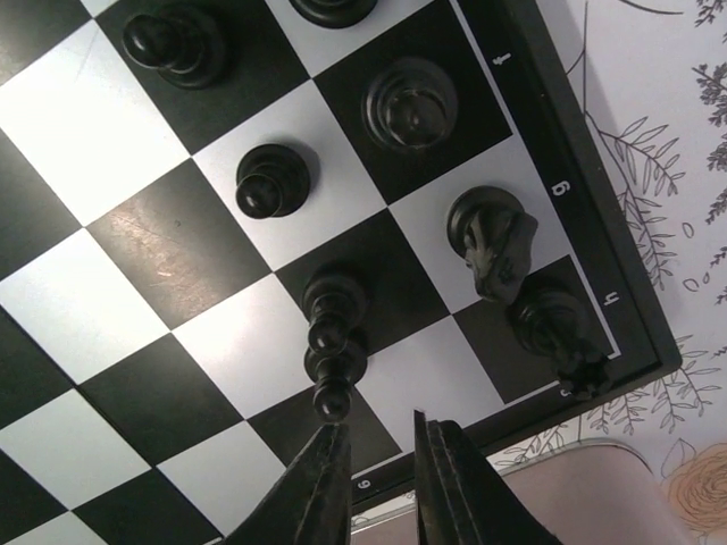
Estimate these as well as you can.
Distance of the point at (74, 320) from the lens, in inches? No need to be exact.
Approx. 5 in.
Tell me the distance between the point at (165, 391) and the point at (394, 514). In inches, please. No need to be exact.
Approx. 3 in.
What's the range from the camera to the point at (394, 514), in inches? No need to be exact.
Approx. 6 in.
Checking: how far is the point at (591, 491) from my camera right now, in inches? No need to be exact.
Approx. 5 in.
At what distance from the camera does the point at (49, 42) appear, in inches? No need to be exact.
Approx. 4 in.
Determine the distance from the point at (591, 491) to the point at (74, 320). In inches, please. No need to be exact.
Approx. 6 in.
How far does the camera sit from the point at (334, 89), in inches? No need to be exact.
Approx. 4 in.
